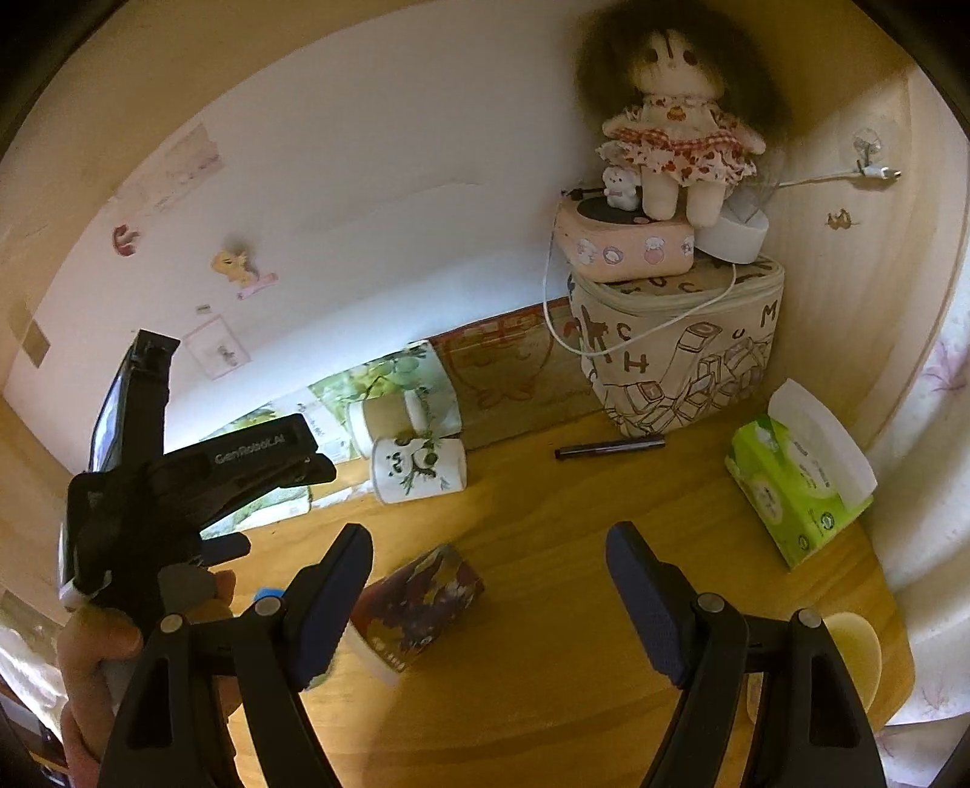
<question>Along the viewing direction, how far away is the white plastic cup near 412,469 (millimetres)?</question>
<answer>342 millimetres</answer>
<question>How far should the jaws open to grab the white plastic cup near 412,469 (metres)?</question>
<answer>0.058 metres</answer>
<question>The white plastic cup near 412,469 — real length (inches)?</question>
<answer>3.6 inches</answer>
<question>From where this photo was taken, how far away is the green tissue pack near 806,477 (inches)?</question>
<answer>8.5 inches</answer>
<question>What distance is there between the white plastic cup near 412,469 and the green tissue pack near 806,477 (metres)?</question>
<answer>0.347 metres</answer>
